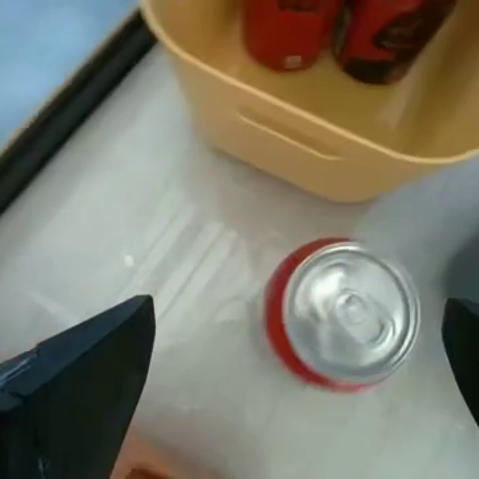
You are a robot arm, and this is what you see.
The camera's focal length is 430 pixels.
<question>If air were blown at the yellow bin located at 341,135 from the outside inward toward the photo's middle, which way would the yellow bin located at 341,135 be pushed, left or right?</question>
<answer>Left.</answer>
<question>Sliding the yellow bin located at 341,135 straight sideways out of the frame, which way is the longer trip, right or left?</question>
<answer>Left.</answer>
